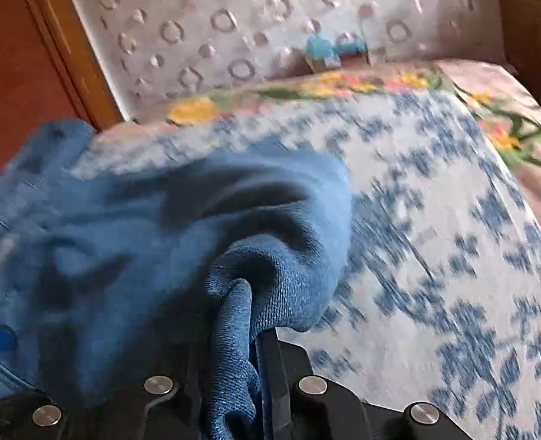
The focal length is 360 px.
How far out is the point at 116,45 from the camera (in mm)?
2008

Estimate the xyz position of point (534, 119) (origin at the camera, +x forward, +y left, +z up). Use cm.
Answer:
(85.7, -78.5, 29.7)

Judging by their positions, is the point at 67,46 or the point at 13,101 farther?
the point at 67,46

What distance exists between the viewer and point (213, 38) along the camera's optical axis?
192.5cm

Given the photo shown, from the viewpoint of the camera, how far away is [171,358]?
0.296ft

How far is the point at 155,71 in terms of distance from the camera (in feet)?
6.889

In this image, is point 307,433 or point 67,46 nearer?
point 307,433

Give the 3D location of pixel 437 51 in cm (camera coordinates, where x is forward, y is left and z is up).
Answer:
(173.5, -93.8, 92.2)

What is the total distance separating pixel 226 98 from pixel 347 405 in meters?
1.447

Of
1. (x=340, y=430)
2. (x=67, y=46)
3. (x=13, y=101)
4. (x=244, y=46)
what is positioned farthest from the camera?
(x=244, y=46)

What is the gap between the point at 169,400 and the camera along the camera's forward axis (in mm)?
75

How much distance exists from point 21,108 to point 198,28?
4.064 feet

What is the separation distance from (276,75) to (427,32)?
908 millimetres

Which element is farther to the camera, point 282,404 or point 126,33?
point 126,33

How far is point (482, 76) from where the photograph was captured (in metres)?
1.083

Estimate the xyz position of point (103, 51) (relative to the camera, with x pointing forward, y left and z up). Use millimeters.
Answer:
(2035, 1050, 1111)

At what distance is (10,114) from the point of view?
93.6 cm

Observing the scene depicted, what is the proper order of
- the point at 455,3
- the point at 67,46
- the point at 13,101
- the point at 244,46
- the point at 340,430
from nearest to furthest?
the point at 340,430 < the point at 13,101 < the point at 67,46 < the point at 455,3 < the point at 244,46

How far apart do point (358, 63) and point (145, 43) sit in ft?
4.149

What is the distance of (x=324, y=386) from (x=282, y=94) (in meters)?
1.322

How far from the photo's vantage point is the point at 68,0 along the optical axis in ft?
5.747

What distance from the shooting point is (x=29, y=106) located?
3.340 ft

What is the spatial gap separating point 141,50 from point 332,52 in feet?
3.770
